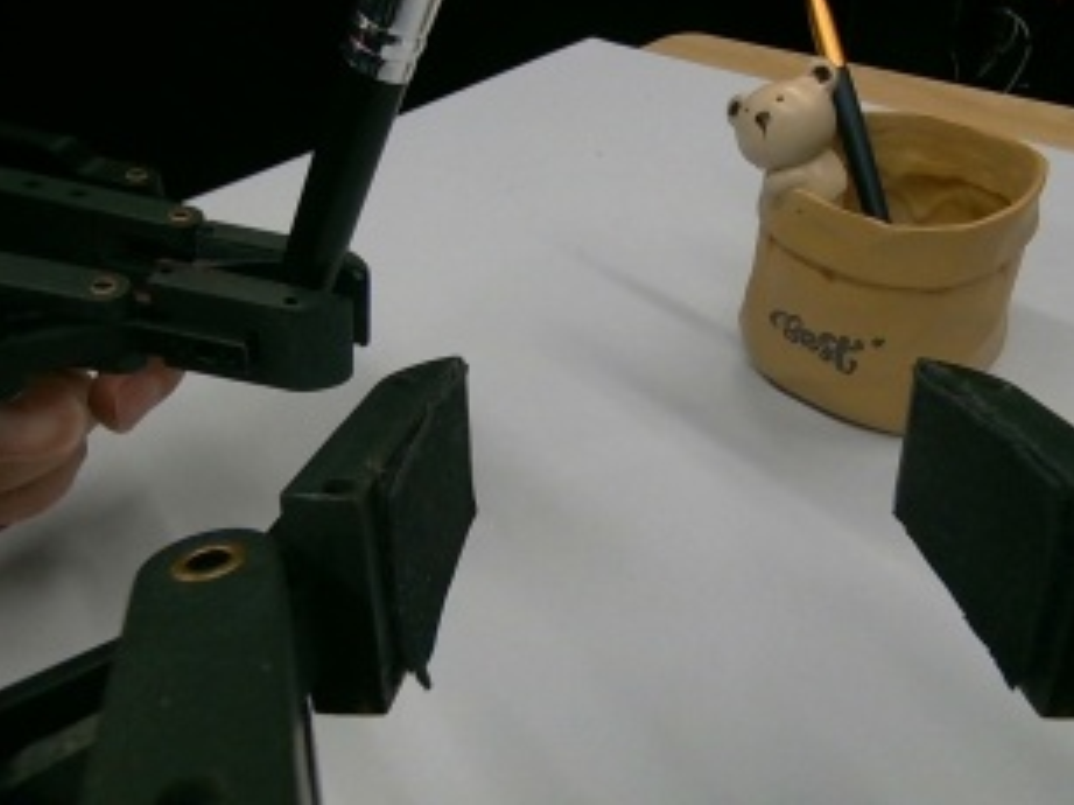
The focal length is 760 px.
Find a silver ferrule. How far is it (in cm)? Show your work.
Position in the image: (397, 1)
Endpoints: (359, 5), (429, 28)
Apparent size = sqrt((429 - 359)^2 + (28 - 5)^2) = 74 px
Actual size ≈ 1.2 cm
Depth = focal length * actual size / apparent size = 760 * 1.2 / 74 = 12.3 cm
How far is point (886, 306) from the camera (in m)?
0.210
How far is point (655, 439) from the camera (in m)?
0.255
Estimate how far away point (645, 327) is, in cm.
30.3
